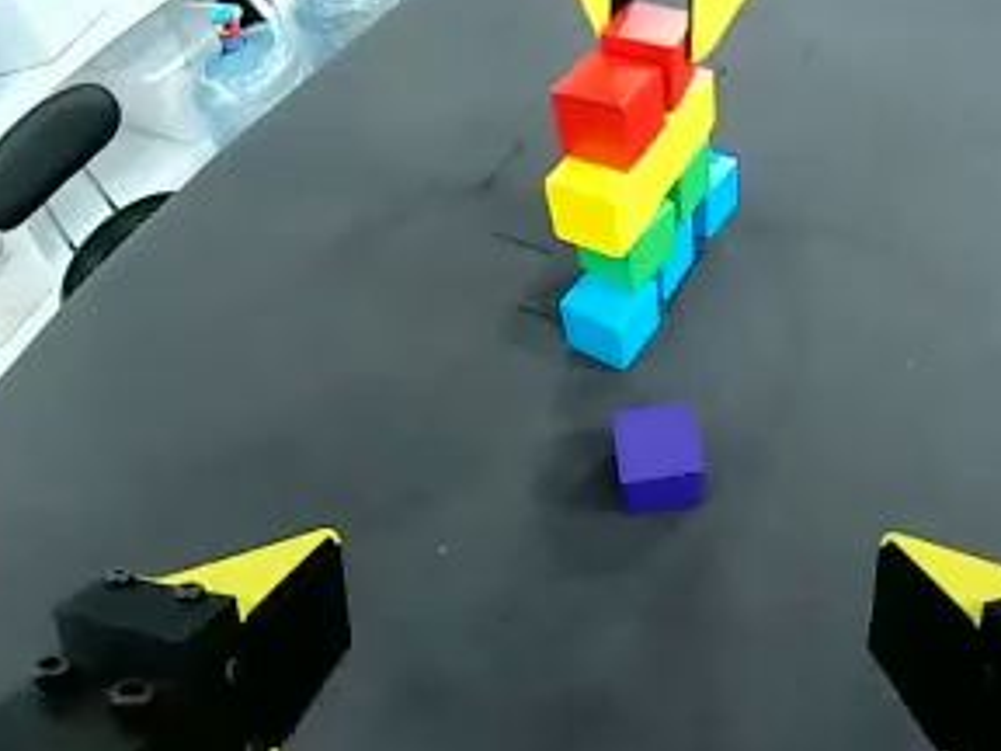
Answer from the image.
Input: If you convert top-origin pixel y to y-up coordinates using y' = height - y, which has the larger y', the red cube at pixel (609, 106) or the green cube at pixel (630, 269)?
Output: the red cube
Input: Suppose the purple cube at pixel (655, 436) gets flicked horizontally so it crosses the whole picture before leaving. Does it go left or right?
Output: left
